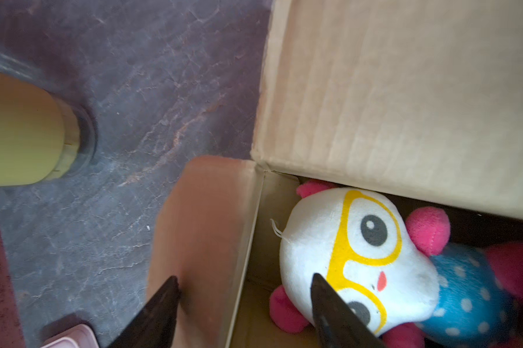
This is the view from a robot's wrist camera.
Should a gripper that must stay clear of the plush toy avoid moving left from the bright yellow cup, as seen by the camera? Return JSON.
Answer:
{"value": "no"}
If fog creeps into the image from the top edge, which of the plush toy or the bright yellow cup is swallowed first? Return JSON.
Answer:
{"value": "the bright yellow cup"}
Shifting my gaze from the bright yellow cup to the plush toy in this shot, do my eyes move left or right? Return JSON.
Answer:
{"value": "right"}
